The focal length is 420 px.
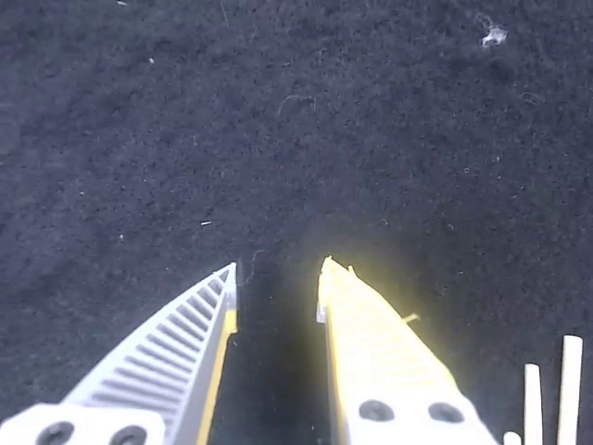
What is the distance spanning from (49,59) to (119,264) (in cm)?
6.6

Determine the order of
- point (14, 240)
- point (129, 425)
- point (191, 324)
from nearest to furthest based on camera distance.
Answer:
point (129, 425)
point (191, 324)
point (14, 240)

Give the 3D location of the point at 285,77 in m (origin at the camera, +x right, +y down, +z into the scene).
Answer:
(0.000, -0.047, 0.141)

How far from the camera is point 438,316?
0.15 metres

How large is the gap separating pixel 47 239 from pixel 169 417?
0.260 ft

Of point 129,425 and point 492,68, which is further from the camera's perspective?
point 492,68

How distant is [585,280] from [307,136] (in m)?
0.12

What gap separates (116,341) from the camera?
133 mm

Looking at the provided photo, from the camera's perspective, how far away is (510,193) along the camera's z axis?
0.16 metres

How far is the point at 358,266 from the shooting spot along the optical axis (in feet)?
0.48

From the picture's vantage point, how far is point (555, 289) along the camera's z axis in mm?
161

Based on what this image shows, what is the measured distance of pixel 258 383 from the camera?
141 mm

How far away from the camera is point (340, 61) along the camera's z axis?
144mm

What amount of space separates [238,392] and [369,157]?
9.1 centimetres

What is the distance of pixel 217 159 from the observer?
138mm

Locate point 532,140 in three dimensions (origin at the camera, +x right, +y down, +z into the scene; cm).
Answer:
(9.2, -2.9, 15.8)

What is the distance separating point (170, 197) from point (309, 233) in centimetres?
4.7

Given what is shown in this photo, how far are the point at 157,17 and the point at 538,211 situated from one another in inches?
5.92

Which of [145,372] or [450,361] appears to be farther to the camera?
[450,361]

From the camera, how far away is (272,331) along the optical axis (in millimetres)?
141

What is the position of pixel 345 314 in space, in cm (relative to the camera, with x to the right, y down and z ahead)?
(1.5, 2.4, 10.5)

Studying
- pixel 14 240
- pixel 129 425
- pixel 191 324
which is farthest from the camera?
pixel 14 240

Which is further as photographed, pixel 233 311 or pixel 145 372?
pixel 233 311
